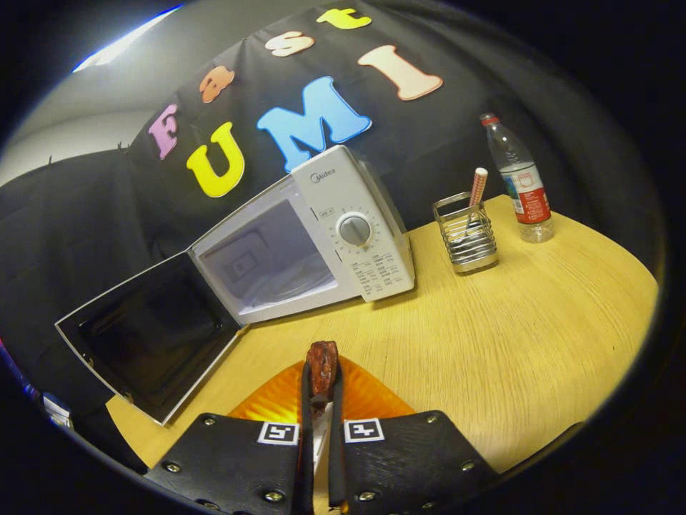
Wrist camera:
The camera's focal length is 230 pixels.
how far away is the surface at 436,336 from the camera in this shot
Use cm. A rough figure will do. Tell me briefly.
The surface at 436,336 is at a depth of 21 cm.
Depth to the surface at 297,182, please. Use cm. A rough figure will do. Use a full sentence.
The picture puts the surface at 297,182 at a depth of 27 cm.
The surface at 163,288 or the wooden table near 500,343: which one is nearer the camera? Use a full sentence.
In the comparison between the surface at 163,288 and the wooden table near 500,343, the closer to the camera is the wooden table near 500,343.
What distance separates the orange plate near 279,400 from the camera (cm)? A rough figure will do. Use a full sentence.
The scene depth at the orange plate near 279,400 is 8 cm.
